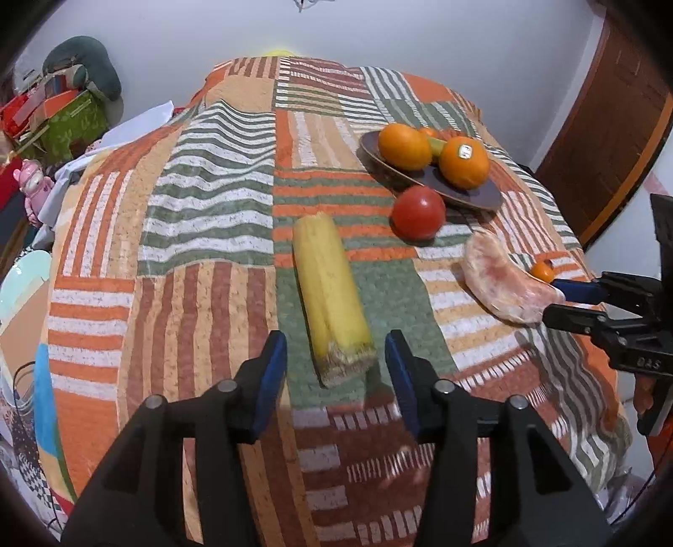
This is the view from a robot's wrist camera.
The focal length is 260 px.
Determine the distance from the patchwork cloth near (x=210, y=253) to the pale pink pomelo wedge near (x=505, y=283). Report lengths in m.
0.227 m
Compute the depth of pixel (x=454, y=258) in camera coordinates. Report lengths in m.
0.217 m
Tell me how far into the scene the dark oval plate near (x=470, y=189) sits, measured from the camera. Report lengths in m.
0.268 m
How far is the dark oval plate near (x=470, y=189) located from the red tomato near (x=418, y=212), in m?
0.126 m
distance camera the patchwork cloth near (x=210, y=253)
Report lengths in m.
0.173 m
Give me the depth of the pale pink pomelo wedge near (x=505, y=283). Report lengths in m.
0.174 m
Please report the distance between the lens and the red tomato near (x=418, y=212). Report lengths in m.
0.200 m
